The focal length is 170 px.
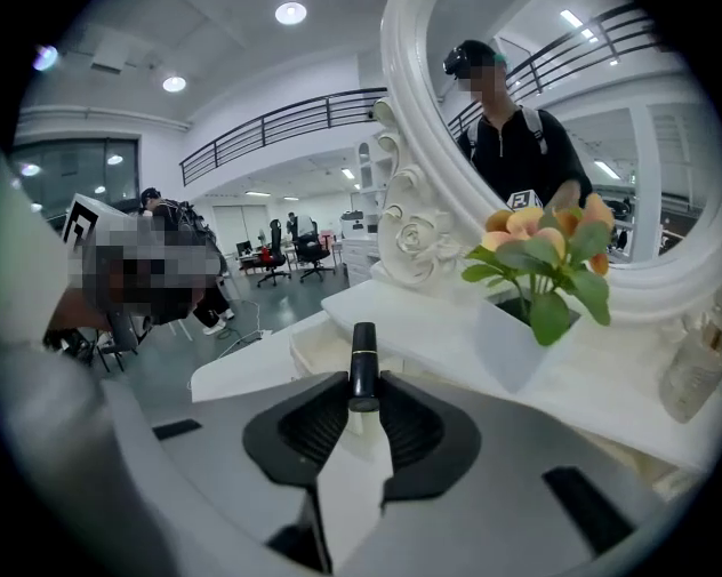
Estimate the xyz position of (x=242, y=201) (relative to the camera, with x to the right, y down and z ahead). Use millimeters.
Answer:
(-3292, -2407, 3993)

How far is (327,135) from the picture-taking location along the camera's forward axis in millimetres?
2646

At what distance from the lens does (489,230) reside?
135 millimetres

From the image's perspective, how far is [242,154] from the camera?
2845 millimetres

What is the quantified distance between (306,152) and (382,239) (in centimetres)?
374.4

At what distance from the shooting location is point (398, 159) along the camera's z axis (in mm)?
226

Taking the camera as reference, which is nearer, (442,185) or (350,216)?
(442,185)

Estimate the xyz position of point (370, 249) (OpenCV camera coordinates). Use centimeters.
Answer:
(9.5, -38.0, 166.2)

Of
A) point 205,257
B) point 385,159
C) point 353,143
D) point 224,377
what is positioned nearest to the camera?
point 205,257

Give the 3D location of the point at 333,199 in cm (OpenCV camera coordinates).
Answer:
(-75.3, -238.1, 430.1)

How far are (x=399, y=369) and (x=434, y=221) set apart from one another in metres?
0.211

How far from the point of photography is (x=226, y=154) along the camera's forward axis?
2.796 meters

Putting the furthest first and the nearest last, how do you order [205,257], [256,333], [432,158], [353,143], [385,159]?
[353,143], [256,333], [385,159], [432,158], [205,257]

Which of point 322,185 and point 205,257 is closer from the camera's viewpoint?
point 205,257

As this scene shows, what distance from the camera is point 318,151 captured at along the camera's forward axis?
2.767 metres

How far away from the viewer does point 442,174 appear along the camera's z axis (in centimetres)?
18.2

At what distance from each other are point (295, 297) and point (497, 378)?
8.689ft

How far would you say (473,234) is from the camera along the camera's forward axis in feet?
0.613

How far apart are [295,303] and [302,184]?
3389 millimetres

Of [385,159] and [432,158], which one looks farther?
[385,159]

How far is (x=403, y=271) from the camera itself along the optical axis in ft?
0.968

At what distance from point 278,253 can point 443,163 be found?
3.287 m

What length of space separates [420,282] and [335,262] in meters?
3.477
